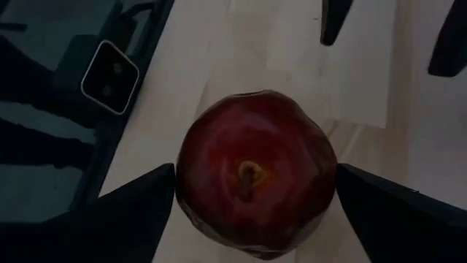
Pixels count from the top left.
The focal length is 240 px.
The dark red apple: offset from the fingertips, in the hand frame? 2 millimeters left, 14 millimeters up, 17 millimeters back
